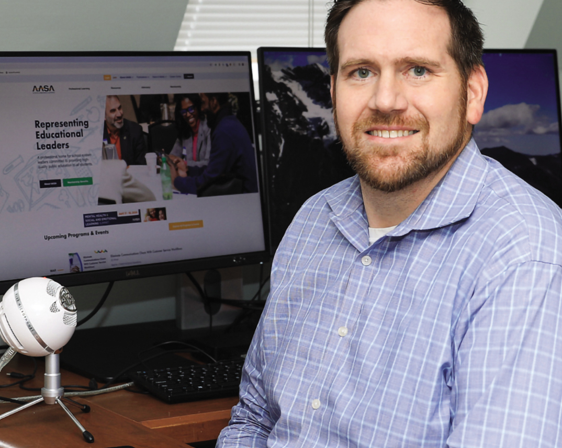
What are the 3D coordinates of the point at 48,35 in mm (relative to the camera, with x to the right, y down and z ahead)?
(-541, -440, 1749)

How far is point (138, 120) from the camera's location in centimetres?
166

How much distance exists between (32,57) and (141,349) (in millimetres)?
661

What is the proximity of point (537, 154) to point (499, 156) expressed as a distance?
0.13 metres

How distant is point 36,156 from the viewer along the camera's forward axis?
154cm

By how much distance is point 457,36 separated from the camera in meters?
1.20

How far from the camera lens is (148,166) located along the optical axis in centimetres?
167

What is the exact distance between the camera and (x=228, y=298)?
1.93 metres

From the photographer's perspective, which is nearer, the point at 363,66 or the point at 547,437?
the point at 547,437

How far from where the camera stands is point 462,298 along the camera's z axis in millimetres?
1042

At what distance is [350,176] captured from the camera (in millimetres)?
1920

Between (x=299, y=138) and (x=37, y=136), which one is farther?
(x=299, y=138)

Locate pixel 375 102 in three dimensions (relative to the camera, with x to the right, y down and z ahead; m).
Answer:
(0.15, -0.19, 1.18)

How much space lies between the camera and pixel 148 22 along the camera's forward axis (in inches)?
74.1

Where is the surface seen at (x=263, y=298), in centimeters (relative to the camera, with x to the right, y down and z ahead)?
(-5, 21, 208)

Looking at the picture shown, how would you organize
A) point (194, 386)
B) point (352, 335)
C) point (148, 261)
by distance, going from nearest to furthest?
point (352, 335) < point (194, 386) < point (148, 261)

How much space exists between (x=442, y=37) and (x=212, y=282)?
95 cm

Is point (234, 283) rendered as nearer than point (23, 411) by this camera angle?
No

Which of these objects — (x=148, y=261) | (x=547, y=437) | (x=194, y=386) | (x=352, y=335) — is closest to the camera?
(x=547, y=437)

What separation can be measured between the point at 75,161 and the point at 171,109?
0.84ft

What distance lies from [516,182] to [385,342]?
0.31m

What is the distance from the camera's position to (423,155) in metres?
1.16

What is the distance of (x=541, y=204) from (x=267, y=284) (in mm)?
1131
